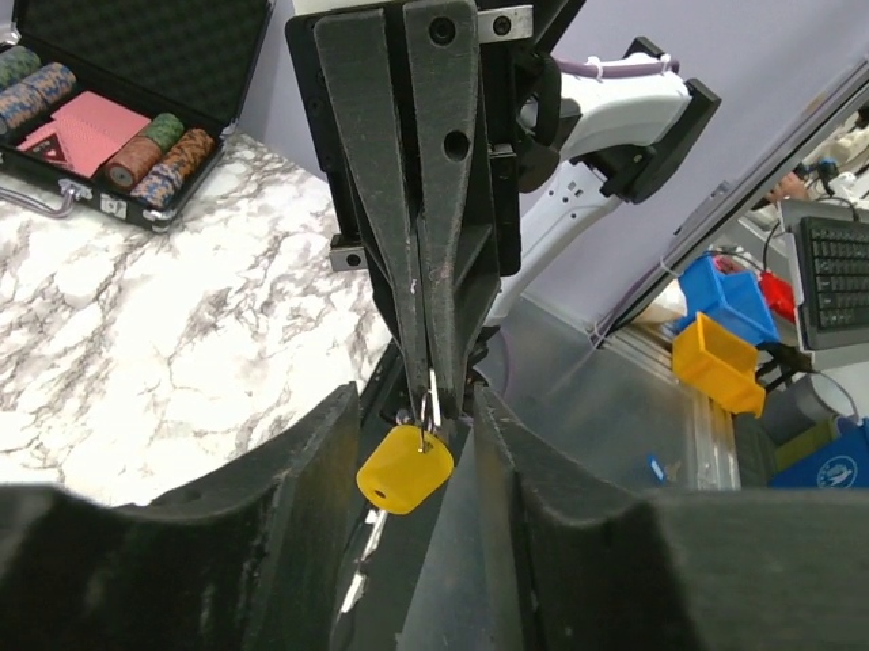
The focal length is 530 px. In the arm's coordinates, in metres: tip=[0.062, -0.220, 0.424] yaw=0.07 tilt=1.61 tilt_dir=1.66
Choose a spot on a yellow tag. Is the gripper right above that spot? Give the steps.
Yellow tag: pixel (399, 475)
Spot straight below the gripper: (409, 407)
Error right in the image ~ 0.006 m
Error up in the image ~ -0.009 m
Image right, in the arm's axes = (cos(yaw), sin(yaw)) = (cos(0.07), sin(0.07)) = (0.998, 0.070)
Image up, in the arm's axes = (-sin(yaw), cos(yaw)) = (-0.070, 0.998)
Move = error right * image right + error up * image up = 0.006 * (0.998, 0.070) + (-0.009) * (-0.070, 0.998) = (0.007, -0.009) m
Goal = tip + move = (0.062, -0.220) + (0.007, -0.009) = (0.069, -0.229) m
Length of the move = sqrt(0.007**2 + (-0.009)**2) = 0.011 m
Lined up (within 0.02 m)? 0.011 < 0.02, so yes
